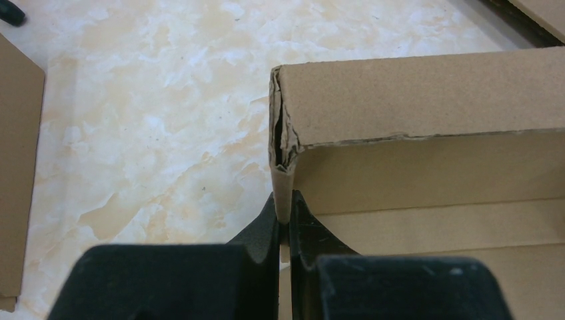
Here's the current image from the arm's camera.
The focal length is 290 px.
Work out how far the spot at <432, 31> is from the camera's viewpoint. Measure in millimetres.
Close to 260 millimetres.

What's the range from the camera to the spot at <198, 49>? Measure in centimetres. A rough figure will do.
Somewhere near 26 centimetres.

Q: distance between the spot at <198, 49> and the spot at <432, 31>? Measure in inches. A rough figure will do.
8 inches

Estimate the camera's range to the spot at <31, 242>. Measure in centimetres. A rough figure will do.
It's roughly 20 centimetres from the lens.

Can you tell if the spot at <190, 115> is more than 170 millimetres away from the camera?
Yes

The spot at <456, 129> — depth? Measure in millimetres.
Close to 86 millimetres.

